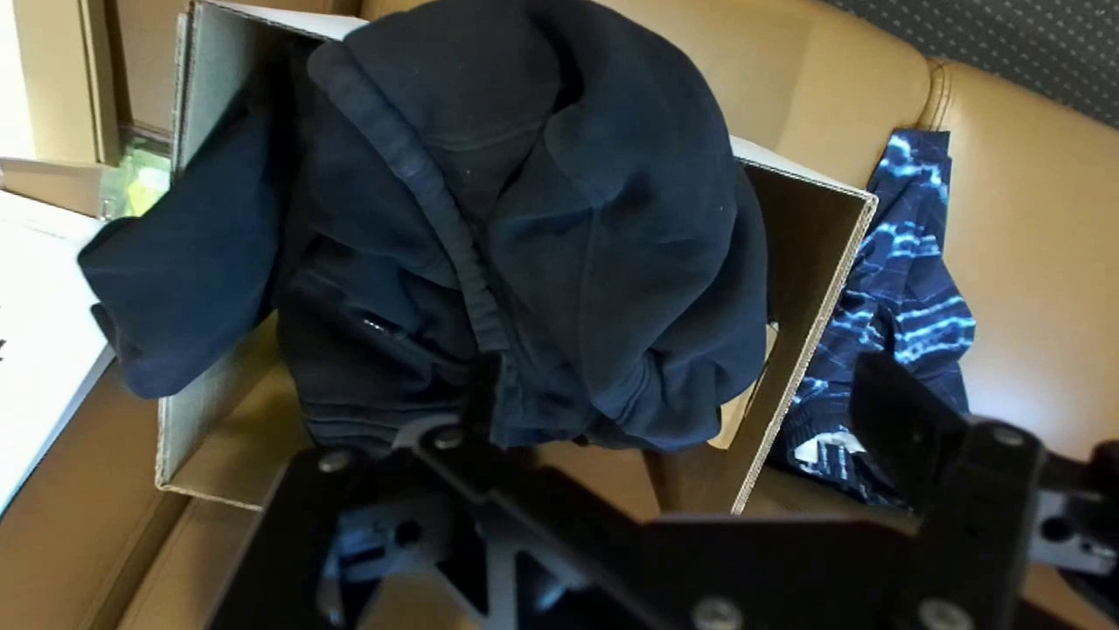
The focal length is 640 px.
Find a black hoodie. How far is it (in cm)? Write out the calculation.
Location: (525, 227)
Edge pixels: (104, 233), (763, 221)
Apparent span = √((763 - 104)² + (233 - 221)²) = 659 px
Physical span ≈ 36.0 cm
Distance from the camera = focal length × physical span / apparent span = 640 × 36.0 / 659 = 35.0 cm
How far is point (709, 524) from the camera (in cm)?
9.4
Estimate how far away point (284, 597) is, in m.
0.080
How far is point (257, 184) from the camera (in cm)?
40.0
